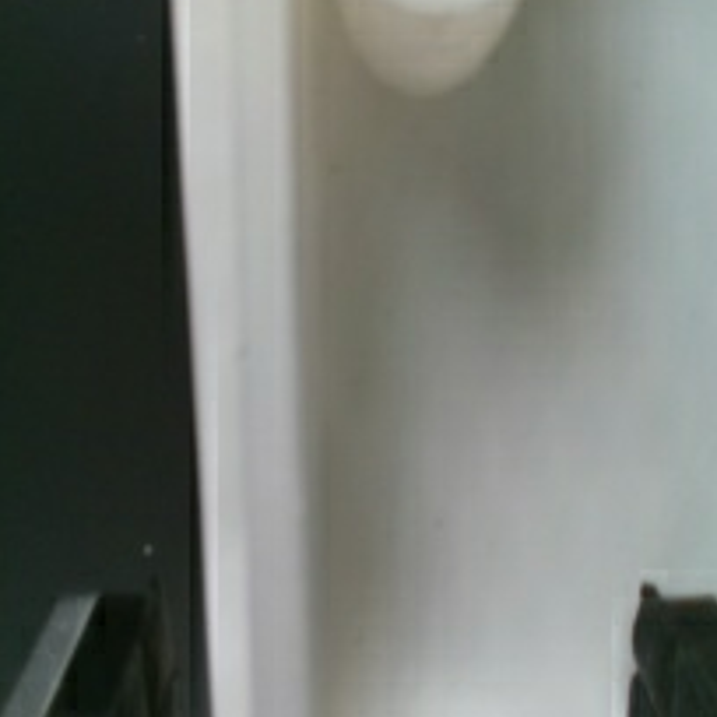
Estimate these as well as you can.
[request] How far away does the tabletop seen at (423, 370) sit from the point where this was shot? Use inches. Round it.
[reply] 5 inches
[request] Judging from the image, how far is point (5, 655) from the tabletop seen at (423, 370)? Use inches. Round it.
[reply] 5 inches
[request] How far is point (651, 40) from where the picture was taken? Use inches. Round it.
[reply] 4 inches
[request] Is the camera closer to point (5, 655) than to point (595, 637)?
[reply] no
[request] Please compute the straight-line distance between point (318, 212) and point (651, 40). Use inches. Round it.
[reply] 3 inches
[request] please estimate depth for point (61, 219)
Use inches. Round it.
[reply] 5 inches
